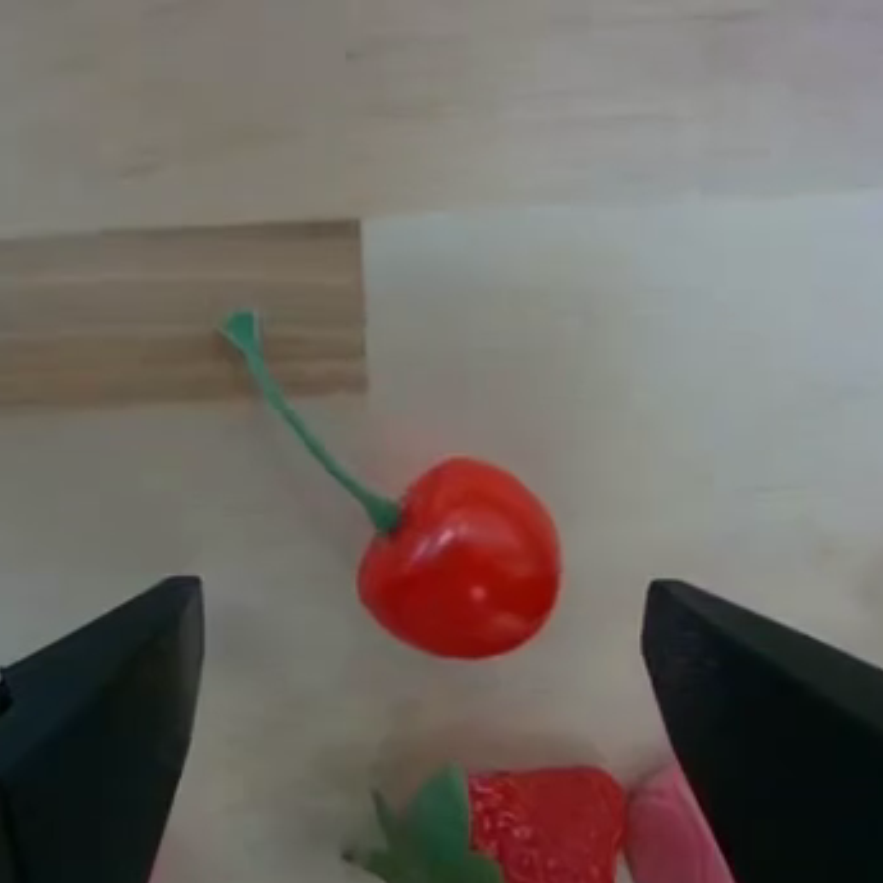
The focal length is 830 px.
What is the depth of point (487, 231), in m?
0.105
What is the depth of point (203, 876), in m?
0.132
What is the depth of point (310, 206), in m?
0.101
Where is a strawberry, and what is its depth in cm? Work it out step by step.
Pixel: (508, 835)
Endpoints: (385, 844), (620, 844)
Size in the image = 620 - 385 = 235 px
Physical size ~ 3.6 cm
Distance = focal length * physical size / size in the image = 830 * 3.6 / 235 = 12.7 cm
